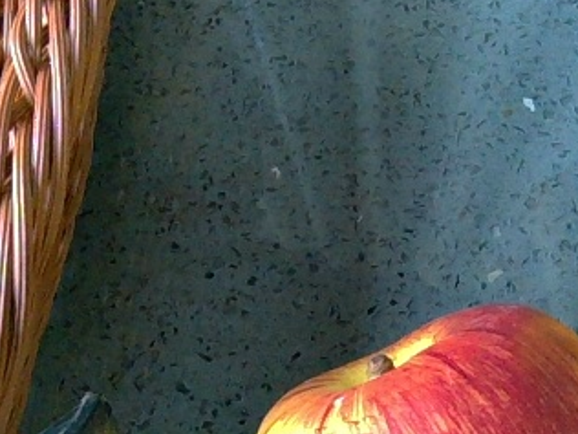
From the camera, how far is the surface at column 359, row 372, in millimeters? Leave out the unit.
141
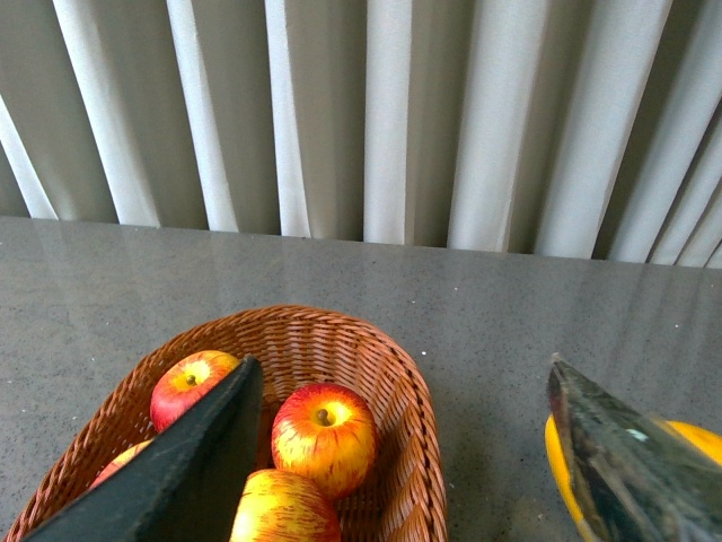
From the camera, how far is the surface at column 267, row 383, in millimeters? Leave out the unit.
413
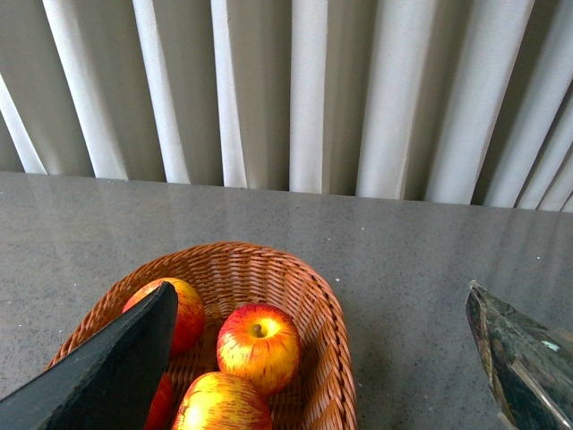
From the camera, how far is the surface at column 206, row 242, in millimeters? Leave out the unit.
545
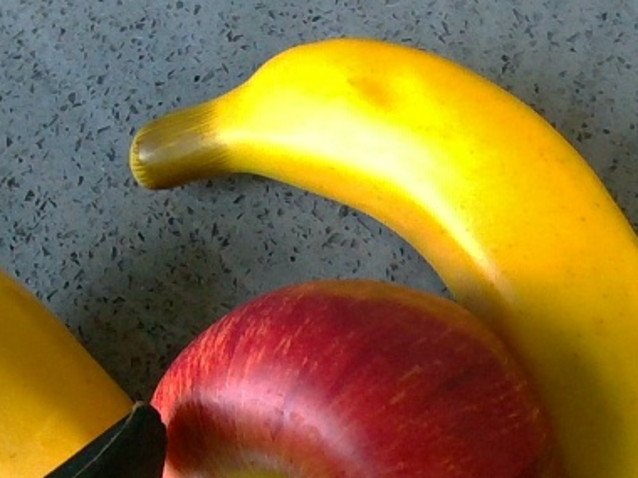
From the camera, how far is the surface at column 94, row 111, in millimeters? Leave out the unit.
203
